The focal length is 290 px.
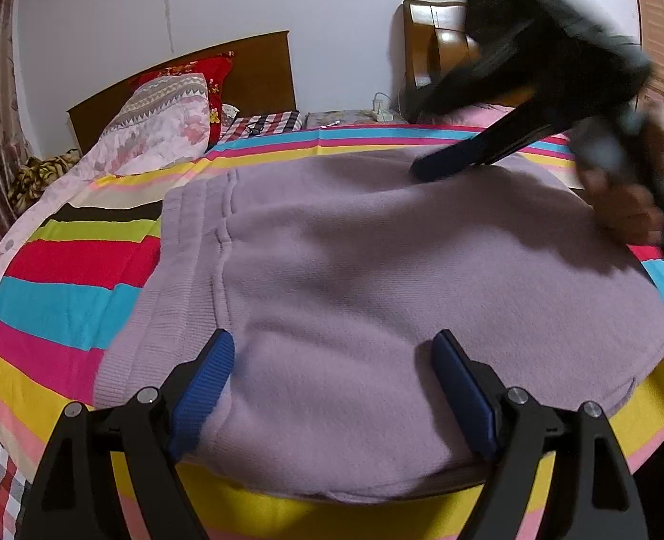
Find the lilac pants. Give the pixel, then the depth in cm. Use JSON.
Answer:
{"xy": [383, 283], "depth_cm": 12.0}

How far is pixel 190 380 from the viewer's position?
7.6 cm

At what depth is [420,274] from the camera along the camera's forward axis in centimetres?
12.3

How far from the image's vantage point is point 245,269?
12.9cm

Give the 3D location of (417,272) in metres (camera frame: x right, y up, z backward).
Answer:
(0.037, -0.001, -0.123)

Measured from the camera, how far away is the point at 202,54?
1.064m

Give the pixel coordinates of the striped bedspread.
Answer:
(64,302)

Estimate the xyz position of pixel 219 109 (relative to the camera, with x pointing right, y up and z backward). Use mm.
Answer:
(-475, 674, -1045)

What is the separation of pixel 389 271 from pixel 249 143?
1.355ft

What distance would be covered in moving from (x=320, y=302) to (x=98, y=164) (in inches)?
52.49

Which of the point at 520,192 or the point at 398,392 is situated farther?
the point at 520,192

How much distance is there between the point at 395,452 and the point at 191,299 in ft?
0.342

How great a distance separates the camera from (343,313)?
11.4cm

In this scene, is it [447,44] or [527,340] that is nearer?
[527,340]

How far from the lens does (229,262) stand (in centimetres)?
13.3

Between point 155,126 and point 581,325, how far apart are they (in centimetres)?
124.0

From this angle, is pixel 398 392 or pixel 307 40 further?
pixel 307 40

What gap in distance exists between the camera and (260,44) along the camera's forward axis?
1.078 m

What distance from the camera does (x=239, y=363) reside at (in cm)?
10.4
